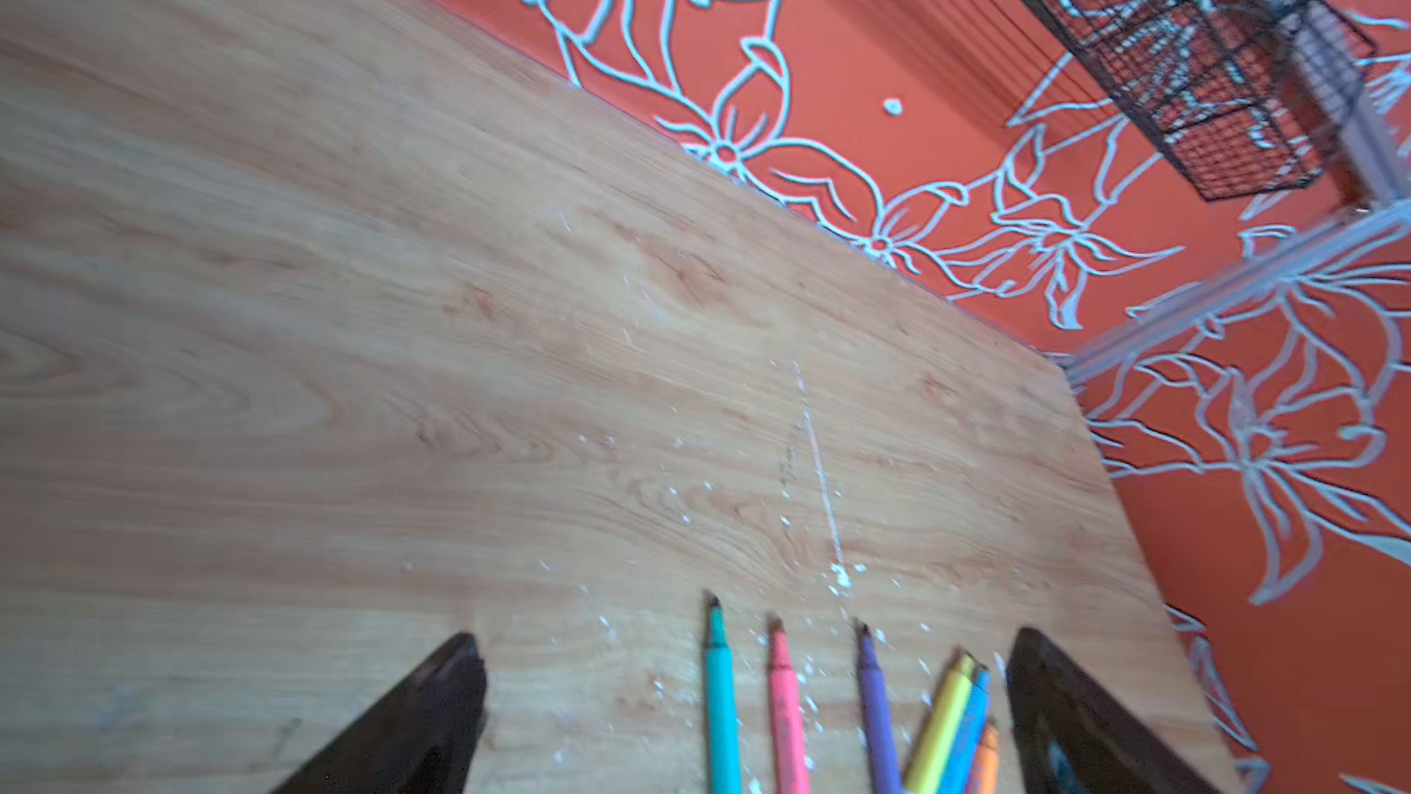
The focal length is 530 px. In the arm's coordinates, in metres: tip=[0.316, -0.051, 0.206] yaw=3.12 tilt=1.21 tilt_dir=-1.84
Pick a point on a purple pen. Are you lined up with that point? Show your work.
Purple pen: at (873, 687)
Spot straight below the gripper: (477, 746)
Offset right in the image ≈ 0.227 m
Offset up in the image ≈ 0.035 m
Image right, in the arm's axes = (cos(yaw), sin(yaw)) = (cos(3.12), sin(3.12)) = (-1.000, 0.022)
Image up, in the arm's axes = (-sin(yaw), cos(yaw)) = (-0.022, -1.000)
Move = offset right * image right + offset up * image up = 0.227 * (-1.000, 0.022) + 0.035 * (-0.022, -1.000) = (-0.228, -0.030) m
New position = tip + move = (0.316, -0.051) + (-0.228, -0.030) = (0.088, -0.081) m
Length of the move = sqrt((-0.228)^2 + (-0.030)^2) = 0.230 m
Lined up (within 0.02 m)? 0.230 >= 0.02, so no
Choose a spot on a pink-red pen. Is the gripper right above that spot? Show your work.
Pink-red pen: at (784, 681)
Spot straight below the gripper: (477, 746)
Offset right in the image ≈ 0.155 m
Offset up in the image ≈ 0.033 m
Image right, in the arm's axes = (cos(yaw), sin(yaw)) = (cos(3.12), sin(3.12)) = (-1.000, 0.022)
Image up, in the arm's axes = (-sin(yaw), cos(yaw)) = (-0.022, -1.000)
Move = offset right * image right + offset up * image up = 0.155 * (-1.000, 0.022) + 0.033 * (-0.022, -1.000) = (-0.156, -0.030) m
New position = tip + move = (0.316, -0.051) + (-0.156, -0.030) = (0.160, -0.081) m
Length of the move = sqrt((-0.156)^2 + (-0.030)^2) = 0.159 m
Lined up (within 0.02 m)? 0.159 >= 0.02, so no
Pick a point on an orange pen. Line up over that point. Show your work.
Orange pen: at (988, 759)
Spot straight below the gripper: (477, 746)
Offset right in the image ≈ 0.322 m
Offset up in the image ≈ 0.002 m
Image right, in the arm's axes = (cos(yaw), sin(yaw)) = (cos(3.12), sin(3.12)) = (-1.000, 0.022)
Image up, in the arm's axes = (-sin(yaw), cos(yaw)) = (-0.022, -1.000)
Move = offset right * image right + offset up * image up = 0.322 * (-1.000, 0.022) + 0.002 * (-0.022, -1.000) = (-0.322, 0.005) m
New position = tip + move = (0.316, -0.051) + (-0.322, 0.005) = (-0.006, -0.046) m
Length of the move = sqrt((-0.322)^2 + 0.005^2) = 0.322 m
Lined up to begin with (within 0.02 m)? 0.322 >= 0.02, so no
